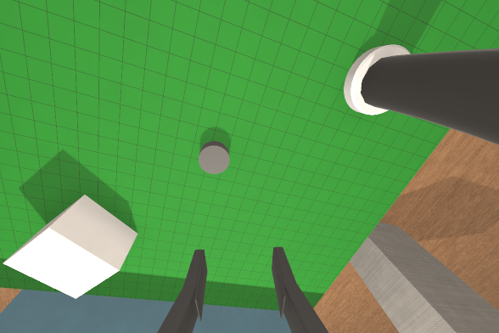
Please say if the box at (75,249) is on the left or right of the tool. Left.
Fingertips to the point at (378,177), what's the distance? Roughly 36.6cm.
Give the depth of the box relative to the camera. Roughly 27.5cm.
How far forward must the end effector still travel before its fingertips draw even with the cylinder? Roughly 19.3cm.
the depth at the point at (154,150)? Roughly 30.4cm.
